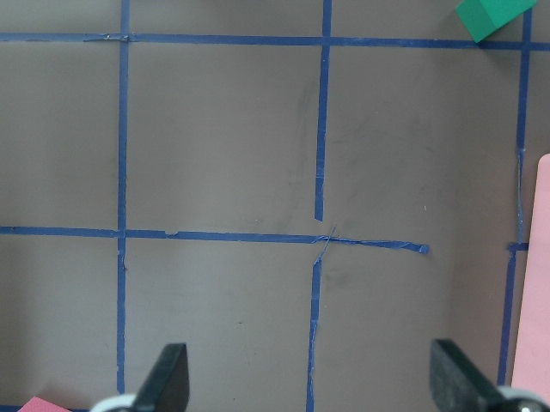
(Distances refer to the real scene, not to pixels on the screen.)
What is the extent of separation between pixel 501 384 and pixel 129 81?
59.2 cm

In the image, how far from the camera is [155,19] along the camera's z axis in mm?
475

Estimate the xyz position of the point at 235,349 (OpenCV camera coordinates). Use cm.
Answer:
(-5.1, 17.9, 50.2)

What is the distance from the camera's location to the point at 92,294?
50.1 cm

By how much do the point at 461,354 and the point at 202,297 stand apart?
0.401 m

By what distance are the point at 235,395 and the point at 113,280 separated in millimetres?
211

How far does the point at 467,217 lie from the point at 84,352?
1.662ft

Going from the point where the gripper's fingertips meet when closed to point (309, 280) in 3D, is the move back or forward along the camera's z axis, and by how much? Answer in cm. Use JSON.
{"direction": "forward", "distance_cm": 33.2}

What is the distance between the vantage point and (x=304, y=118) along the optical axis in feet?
1.570

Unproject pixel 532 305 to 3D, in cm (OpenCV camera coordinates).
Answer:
(29.7, 11.5, 46.1)

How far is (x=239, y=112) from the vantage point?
0.480 m

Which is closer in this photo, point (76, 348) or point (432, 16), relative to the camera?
point (432, 16)

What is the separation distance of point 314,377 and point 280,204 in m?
0.221

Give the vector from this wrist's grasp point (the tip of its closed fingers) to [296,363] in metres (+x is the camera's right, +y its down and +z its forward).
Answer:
(0.013, 0.138, 0.340)

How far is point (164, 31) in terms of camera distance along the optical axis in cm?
47.6

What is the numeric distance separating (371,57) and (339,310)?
30.8 cm

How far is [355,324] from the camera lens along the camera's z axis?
495mm

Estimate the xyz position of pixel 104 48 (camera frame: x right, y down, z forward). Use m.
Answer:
(-0.207, -0.192, 0.479)

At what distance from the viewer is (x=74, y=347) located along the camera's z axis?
0.507 m

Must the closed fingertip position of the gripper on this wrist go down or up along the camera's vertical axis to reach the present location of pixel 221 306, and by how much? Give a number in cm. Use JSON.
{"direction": "down", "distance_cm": 6.7}

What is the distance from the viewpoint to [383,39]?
0.469 m

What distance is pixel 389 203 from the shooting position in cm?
48.3

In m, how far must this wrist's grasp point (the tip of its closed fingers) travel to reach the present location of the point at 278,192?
0.334
